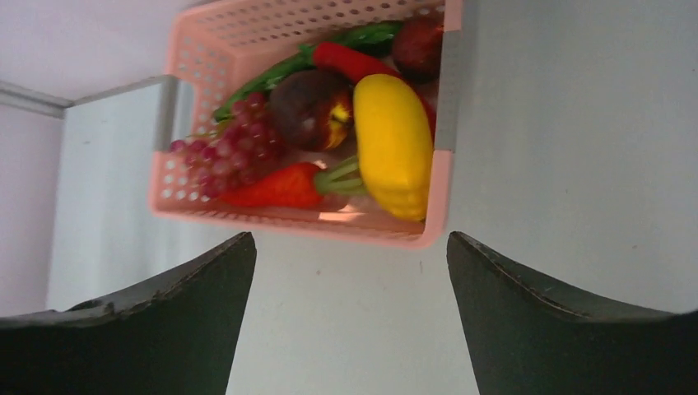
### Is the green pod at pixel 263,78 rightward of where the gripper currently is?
no

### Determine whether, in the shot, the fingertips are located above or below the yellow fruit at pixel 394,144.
below

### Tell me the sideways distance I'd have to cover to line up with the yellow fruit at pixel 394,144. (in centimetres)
right 3.2 cm

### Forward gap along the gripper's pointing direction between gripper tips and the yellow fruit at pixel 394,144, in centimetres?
11.8 cm

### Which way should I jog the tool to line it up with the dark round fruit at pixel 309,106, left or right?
left

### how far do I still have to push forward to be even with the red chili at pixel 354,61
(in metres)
0.203 m

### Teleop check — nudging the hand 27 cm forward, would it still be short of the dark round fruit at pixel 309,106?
no

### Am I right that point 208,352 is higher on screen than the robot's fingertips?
no

